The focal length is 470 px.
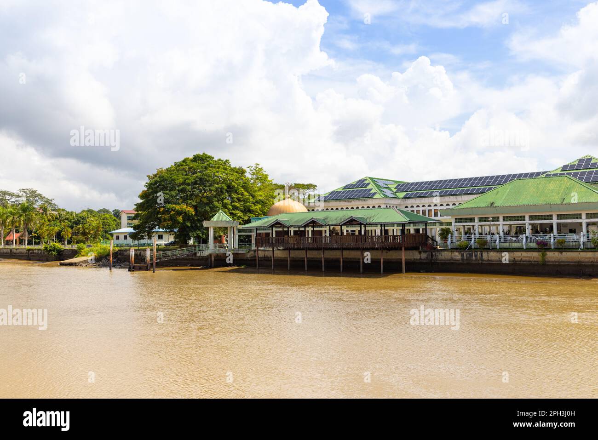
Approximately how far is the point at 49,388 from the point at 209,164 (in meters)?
45.1

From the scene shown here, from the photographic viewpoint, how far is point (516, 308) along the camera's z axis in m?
20.5

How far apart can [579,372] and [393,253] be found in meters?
27.8

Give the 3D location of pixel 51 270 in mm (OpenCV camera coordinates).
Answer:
(-25002, 5107, 47094)

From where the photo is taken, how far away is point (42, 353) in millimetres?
13953

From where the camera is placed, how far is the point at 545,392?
33.6 ft

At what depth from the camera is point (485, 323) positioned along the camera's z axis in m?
17.4

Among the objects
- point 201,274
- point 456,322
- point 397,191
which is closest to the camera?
point 456,322

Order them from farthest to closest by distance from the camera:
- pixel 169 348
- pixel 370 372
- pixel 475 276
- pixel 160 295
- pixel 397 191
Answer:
pixel 397 191 > pixel 475 276 > pixel 160 295 > pixel 169 348 > pixel 370 372

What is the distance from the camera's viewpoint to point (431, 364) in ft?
40.8

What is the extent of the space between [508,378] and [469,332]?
4.93 m

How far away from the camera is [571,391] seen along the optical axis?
10227mm

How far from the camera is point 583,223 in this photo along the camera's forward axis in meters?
33.5

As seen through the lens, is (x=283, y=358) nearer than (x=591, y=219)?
Yes

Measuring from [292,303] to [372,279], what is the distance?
38.7 feet

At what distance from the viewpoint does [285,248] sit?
42.3m

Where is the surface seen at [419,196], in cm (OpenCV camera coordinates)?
(1491, -295, 5762)

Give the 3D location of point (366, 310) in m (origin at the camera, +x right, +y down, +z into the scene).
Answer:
(3.04, 4.04, 20.92)

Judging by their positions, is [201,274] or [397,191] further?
[397,191]

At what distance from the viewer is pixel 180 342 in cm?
1520

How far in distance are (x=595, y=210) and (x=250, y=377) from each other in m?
31.4

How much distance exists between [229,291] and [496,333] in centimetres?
1676

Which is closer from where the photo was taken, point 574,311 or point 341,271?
point 574,311
